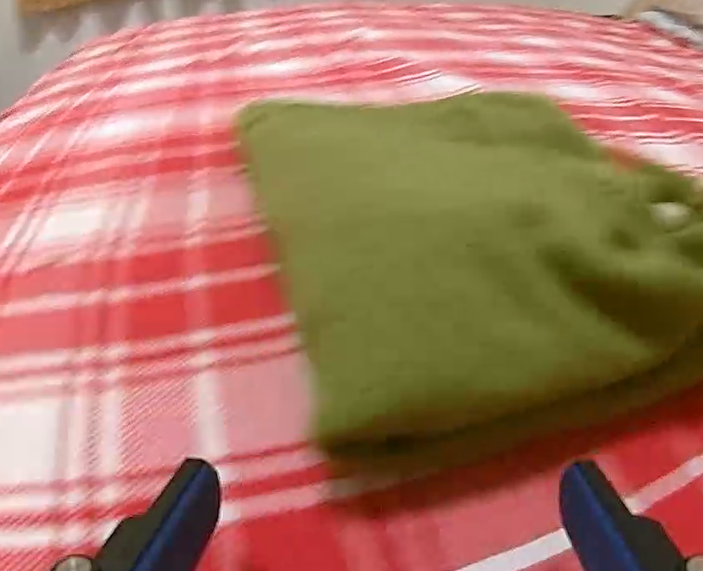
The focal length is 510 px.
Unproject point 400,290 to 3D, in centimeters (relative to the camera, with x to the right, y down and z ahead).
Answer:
(1.7, 0.2, 17.2)

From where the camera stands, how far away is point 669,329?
170mm

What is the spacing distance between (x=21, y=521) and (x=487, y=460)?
175mm

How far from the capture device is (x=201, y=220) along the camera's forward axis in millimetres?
299

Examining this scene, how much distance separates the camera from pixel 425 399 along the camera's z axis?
151 mm

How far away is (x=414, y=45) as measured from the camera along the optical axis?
726 millimetres

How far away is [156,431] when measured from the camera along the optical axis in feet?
0.583

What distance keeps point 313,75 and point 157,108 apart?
7.44 inches

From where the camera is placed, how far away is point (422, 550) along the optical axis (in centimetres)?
14.2

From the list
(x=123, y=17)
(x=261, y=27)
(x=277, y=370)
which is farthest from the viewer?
(x=123, y=17)

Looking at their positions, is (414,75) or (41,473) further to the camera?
(414,75)

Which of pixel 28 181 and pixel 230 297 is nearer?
pixel 230 297

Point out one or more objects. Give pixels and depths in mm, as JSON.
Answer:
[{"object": "small green knitted sweater", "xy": [483, 254], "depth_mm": 176}, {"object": "red plaid bed", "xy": [152, 345], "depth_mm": 214}]

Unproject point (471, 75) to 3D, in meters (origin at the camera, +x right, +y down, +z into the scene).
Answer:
(0.145, -0.265, 0.587)

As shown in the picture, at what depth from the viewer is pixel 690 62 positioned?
88.5cm

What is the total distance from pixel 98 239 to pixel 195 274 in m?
0.087

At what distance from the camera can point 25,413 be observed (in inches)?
7.20

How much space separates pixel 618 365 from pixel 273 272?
0.168 m
